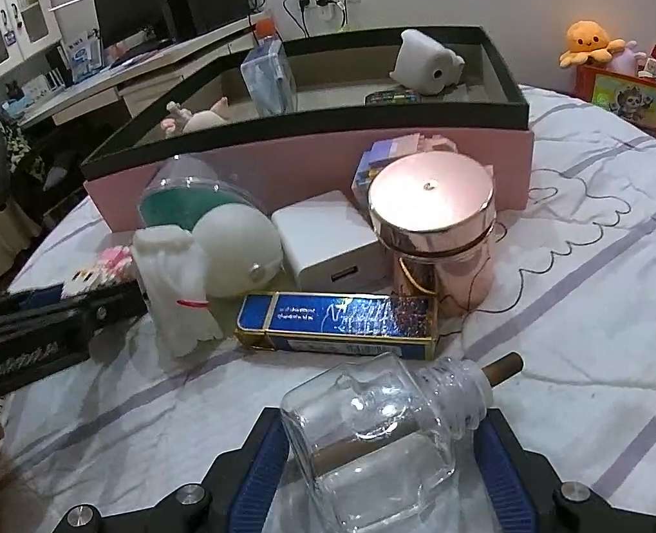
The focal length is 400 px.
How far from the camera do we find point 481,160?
0.17 metres

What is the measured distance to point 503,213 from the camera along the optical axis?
18.8 cm

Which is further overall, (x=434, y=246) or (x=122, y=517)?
(x=434, y=246)

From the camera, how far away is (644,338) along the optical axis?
117 millimetres

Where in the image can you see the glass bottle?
[380,443]

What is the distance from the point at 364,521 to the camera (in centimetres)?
9.2

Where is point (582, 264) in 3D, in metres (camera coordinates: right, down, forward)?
(0.113, -0.004, 0.152)

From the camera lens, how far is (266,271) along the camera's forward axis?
0.17m

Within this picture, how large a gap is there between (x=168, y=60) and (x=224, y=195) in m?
1.08

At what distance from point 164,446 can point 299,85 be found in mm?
366

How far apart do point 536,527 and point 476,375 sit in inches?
2.05

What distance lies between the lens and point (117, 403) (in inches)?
5.96

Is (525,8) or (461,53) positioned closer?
(461,53)

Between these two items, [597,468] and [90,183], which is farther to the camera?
[90,183]

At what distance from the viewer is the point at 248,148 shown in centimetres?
19.9

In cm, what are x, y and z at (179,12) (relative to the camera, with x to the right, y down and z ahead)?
(-52.2, -86.3, 107.0)

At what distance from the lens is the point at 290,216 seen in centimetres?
18.9

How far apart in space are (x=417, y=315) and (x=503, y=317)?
1.41 inches
